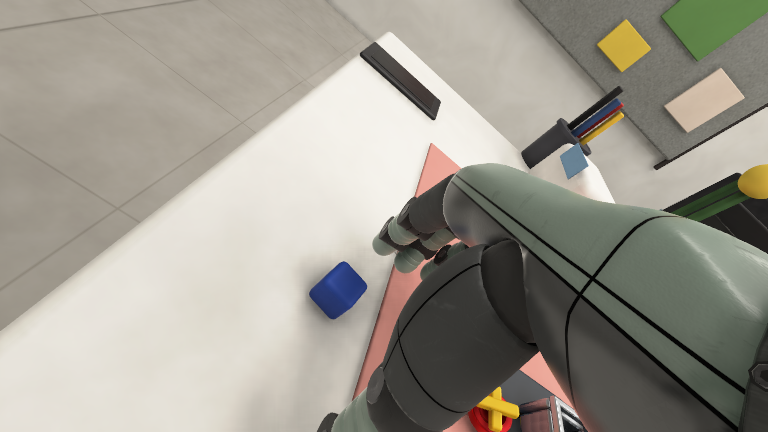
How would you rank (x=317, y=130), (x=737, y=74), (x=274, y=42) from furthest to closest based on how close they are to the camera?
(x=737, y=74)
(x=274, y=42)
(x=317, y=130)

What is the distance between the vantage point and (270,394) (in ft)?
0.587

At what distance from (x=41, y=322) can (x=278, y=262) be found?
112 millimetres

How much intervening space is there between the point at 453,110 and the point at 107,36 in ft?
4.347

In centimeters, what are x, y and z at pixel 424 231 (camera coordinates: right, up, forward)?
(2.3, -0.9, 19.2)

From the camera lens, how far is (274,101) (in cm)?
156.1

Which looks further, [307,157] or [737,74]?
[737,74]

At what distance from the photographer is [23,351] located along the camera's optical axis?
0.134m

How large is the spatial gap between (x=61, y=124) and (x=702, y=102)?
11.419 feet

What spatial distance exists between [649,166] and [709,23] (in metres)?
1.078

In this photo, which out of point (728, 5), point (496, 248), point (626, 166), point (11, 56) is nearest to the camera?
point (496, 248)

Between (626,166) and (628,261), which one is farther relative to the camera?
(626,166)

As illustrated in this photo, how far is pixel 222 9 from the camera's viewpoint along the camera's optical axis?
67.71 inches

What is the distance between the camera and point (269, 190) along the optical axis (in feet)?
0.837

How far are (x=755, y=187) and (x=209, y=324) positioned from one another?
2.689 ft

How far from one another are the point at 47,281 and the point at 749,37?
11.695ft

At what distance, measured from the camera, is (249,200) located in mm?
239

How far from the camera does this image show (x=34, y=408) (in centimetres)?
12.8

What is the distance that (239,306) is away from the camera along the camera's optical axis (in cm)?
19.4

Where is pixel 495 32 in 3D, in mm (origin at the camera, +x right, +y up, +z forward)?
(830, 1366, 2505)

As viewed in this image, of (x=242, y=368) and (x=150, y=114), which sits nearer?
(x=242, y=368)

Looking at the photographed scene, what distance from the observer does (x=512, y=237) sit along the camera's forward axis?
0.306ft

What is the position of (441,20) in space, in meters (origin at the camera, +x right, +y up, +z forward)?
(0.434, 1.476, 2.542)
